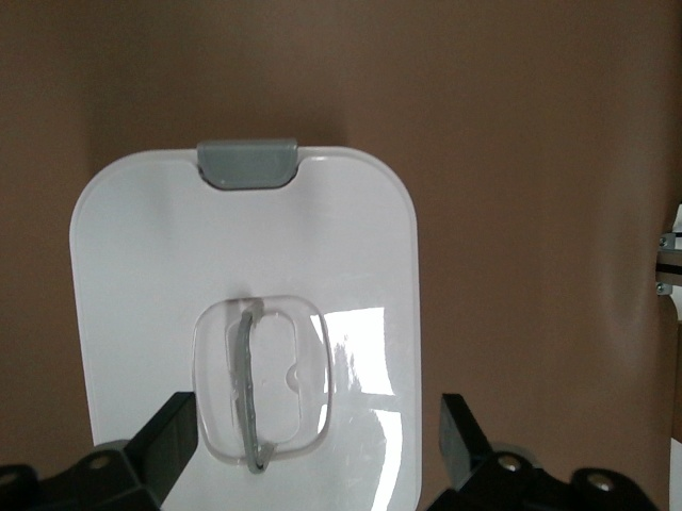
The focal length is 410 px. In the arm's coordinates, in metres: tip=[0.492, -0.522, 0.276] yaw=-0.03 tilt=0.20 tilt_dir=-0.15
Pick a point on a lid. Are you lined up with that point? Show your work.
Lid: pixel (269, 300)
Going straight down, the gripper lands at: (293, 326)
Offset right in the image ≈ -0.017 m
Offset up in the image ≈ 0.021 m
Image right, in the arm's axes = (cos(yaw), sin(yaw)) = (cos(-0.03), sin(-0.03)) = (1.000, -0.030)
Image up, in the arm's axes = (-sin(yaw), cos(yaw)) = (0.030, 1.000)
Move = offset right · image right + offset up · image up = -0.017 · (1.000, -0.030) + 0.021 · (0.030, 1.000) = (-0.016, 0.022) m
Target = tip + move = (0.492, -0.522) + (-0.016, 0.022) = (0.476, -0.500) m
Length of the move = √((-0.016)² + 0.022²) = 0.027 m
Lined up (within 0.02 m)? 0.027 ≥ 0.02, so no
